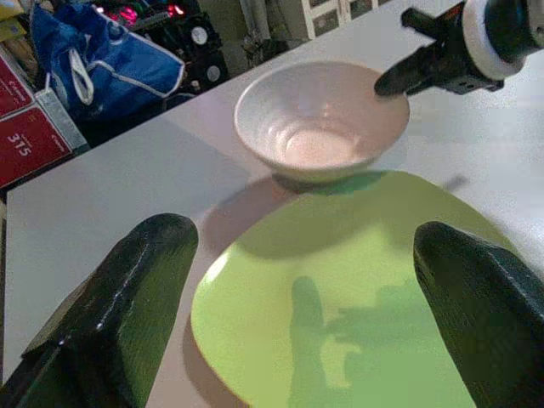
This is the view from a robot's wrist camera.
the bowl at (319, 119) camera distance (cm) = 39.6
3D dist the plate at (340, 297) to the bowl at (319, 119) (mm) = 220
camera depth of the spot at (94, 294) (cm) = 6.2
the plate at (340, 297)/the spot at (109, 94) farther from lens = spot at (109, 94)
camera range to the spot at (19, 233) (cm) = 47.0
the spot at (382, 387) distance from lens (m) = 0.188
